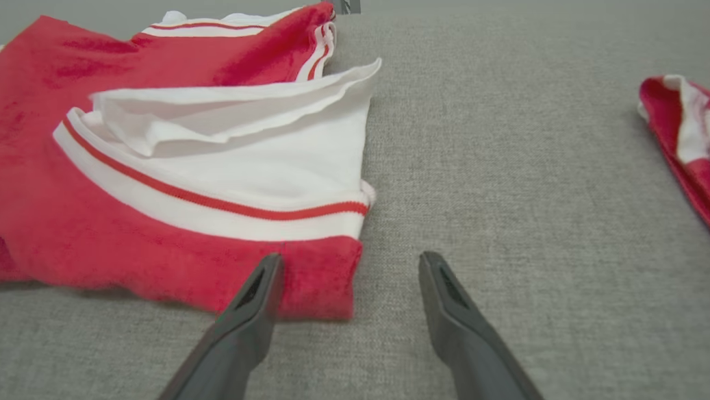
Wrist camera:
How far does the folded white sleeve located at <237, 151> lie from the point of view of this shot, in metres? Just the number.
0.150

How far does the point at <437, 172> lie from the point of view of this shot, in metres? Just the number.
0.145

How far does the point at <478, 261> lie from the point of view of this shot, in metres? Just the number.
0.115

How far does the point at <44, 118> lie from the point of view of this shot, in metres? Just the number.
0.192

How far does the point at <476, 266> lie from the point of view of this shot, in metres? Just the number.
0.114

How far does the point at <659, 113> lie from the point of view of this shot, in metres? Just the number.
0.148

